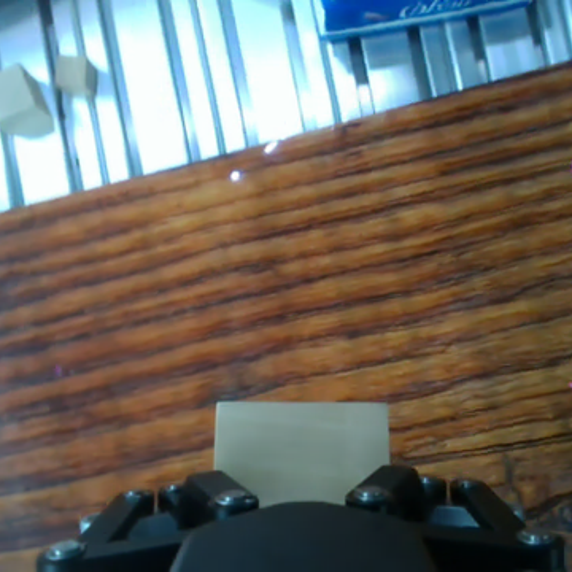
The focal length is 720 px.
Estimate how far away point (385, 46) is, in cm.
47.9
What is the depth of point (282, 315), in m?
0.467
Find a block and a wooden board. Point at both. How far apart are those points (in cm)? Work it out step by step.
Block: at (11, 89), depth ≈ 45.1 cm
Wooden board: at (509, 259), depth ≈ 46.8 cm
Offset in the image plane ≈ 33.3 cm
Depth offset = 46.8 - 45.1 = 1.7 cm
Straight-line distance = sqrt(offset in the image plane^2 + depth offset^2) = sqrt(33.3^2 + 1.7^2) = 33.3 cm
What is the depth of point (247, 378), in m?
0.465
